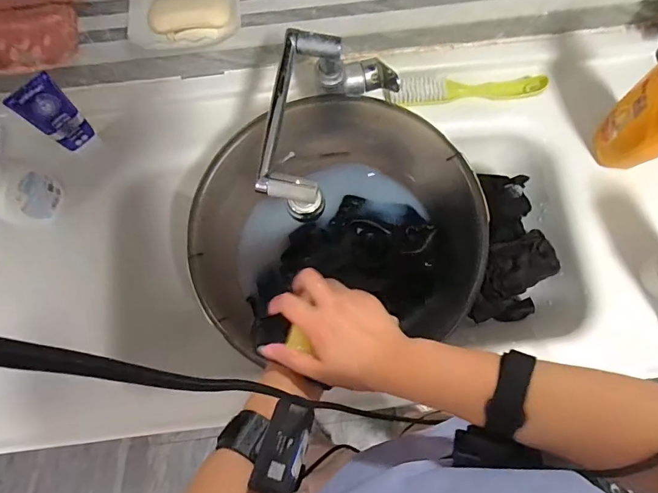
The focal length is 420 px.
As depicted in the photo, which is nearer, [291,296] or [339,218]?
[291,296]

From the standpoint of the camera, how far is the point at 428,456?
14.80 inches

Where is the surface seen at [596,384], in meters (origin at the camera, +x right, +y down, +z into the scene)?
(0.202, 0.105, 0.314)

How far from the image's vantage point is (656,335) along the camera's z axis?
1.831ft

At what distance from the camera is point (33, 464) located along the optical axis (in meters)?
0.861

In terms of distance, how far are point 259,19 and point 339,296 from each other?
0.384 metres

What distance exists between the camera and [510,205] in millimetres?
594

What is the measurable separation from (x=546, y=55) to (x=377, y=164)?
0.983ft

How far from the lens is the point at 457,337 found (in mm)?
610

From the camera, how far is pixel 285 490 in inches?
11.77

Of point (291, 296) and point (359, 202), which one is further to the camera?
point (359, 202)

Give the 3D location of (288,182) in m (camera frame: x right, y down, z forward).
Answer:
(-0.045, -0.070, 0.473)

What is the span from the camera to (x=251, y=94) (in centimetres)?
66.2

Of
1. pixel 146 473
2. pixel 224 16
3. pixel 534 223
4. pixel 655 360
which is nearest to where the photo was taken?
pixel 224 16

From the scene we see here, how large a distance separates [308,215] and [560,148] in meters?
0.389

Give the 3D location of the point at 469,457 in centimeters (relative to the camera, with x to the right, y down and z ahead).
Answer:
(11.4, 17.2, 33.7)

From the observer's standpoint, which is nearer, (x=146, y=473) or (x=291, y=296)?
(x=291, y=296)

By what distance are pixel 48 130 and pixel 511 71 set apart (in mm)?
665

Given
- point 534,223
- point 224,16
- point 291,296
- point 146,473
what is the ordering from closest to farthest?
point 291,296
point 224,16
point 534,223
point 146,473

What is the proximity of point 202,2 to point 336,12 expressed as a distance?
0.546ft

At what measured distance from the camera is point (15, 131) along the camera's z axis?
68.3cm

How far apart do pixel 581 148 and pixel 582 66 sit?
0.435 feet

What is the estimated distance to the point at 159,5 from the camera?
50.8 cm
